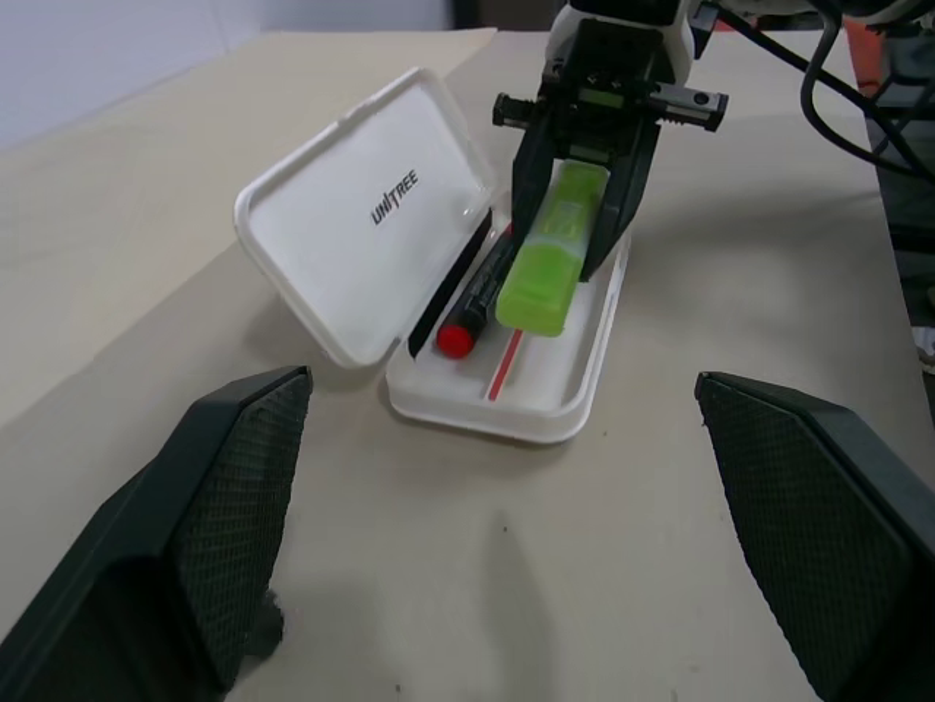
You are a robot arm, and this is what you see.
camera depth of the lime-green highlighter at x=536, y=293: 21 cm
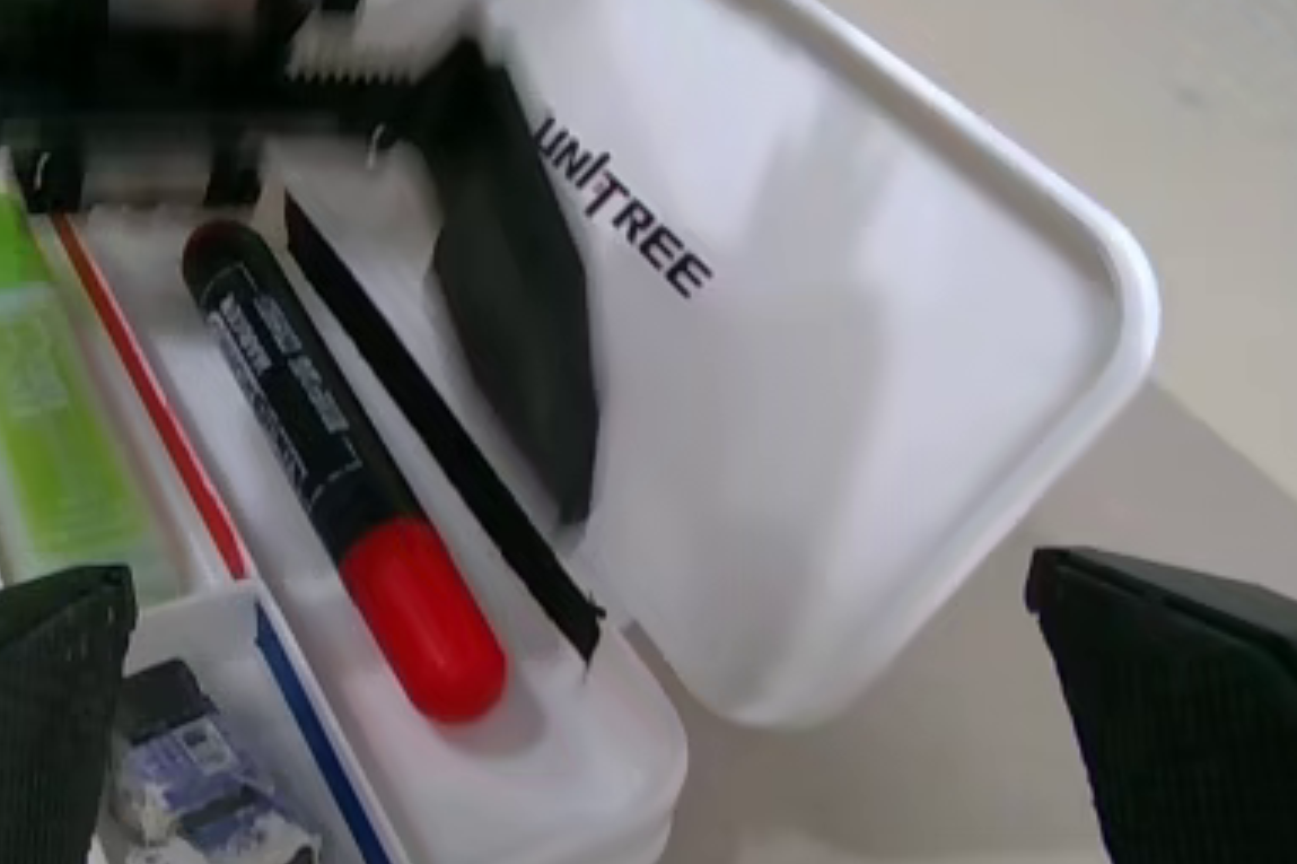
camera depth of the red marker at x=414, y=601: 21 cm
